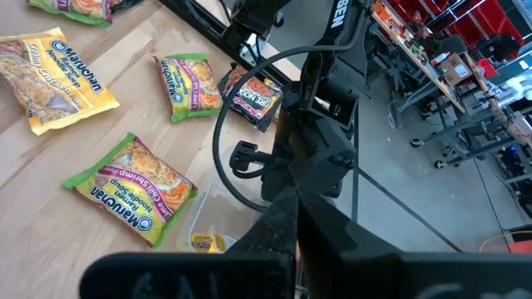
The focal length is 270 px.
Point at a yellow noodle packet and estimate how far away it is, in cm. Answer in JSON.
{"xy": [61, 95], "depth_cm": 38.2}
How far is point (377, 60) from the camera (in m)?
2.793
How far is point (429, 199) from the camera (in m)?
3.173
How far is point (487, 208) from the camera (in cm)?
432.2
